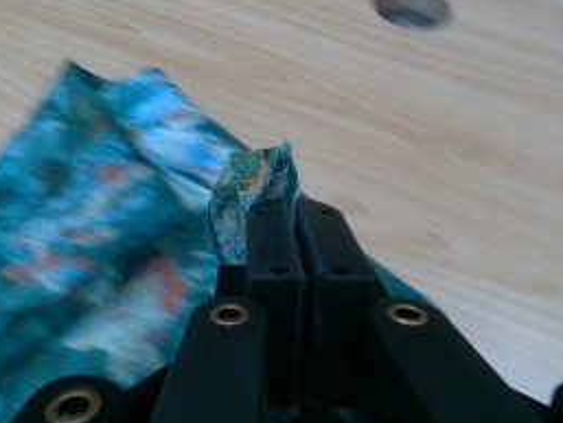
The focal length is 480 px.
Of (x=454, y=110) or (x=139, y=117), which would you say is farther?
(x=454, y=110)

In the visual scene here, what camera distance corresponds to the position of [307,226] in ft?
0.327

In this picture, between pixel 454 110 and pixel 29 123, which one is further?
pixel 454 110

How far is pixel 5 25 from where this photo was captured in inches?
10.83

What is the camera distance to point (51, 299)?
13.9 centimetres

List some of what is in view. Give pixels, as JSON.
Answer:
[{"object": "cloth", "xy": [255, 191]}]

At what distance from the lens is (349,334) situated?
0.081m

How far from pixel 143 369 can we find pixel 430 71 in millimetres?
225

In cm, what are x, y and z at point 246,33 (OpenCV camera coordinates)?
(-2.2, -10.6, 28.5)

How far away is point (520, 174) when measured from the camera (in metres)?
0.238

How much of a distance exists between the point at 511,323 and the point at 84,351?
0.522 feet

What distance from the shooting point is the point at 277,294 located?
0.079 m

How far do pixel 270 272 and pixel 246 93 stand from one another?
0.629 ft

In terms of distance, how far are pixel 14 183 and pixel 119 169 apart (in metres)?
0.049

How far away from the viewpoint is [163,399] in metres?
0.055

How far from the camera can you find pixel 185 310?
0.148 meters

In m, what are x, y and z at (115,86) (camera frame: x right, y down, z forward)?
(-0.072, -0.054, 0.201)

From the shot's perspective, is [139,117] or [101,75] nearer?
[139,117]
